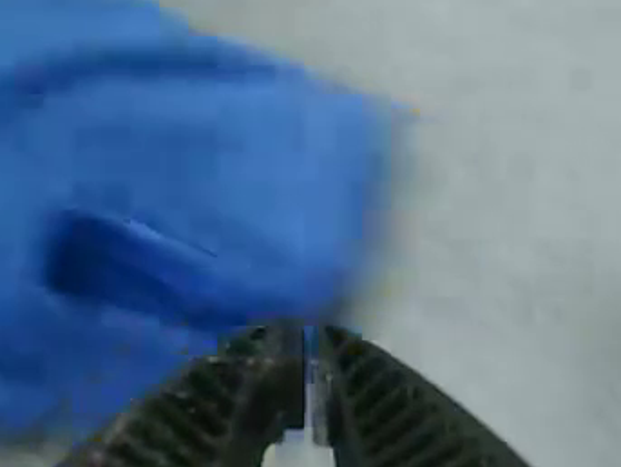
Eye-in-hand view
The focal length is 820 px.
Tell me the distance from the camera to the spot at pixel (64, 53). A rough figure will do. Reply in plain English.
The depth is 24 centimeters.
Tell me the distance from the camera to the spot at pixel (281, 377). A rough figure will do. Reply in plain English.
The depth is 12 centimeters.
Tell me the distance from the camera to the spot at pixel (210, 165). A rough figure will do. Reply in plain English.
The depth is 24 centimeters.
Tell me the distance from the camera to the spot at pixel (468, 315). A rough figure will do. Reply in plain English.
The depth is 25 centimeters.
Tell me the distance from the camera to the spot at pixel (332, 9). A rough figure will do. Reply in plain English.
The depth is 25 centimeters.
Tell me the distance from the camera to the spot at pixel (143, 274). A rough figure will do. Reply in plain English.
The depth is 24 centimeters.
Give me the depth of the spot at pixel (243, 279). A rough figure will do. Reply in plain English.
The spot at pixel (243, 279) sits about 24 centimeters away.
how far apart the spot at pixel (143, 274) and the spot at pixel (210, 165)
A rough figure will do. Reply in plain English.
4 centimeters
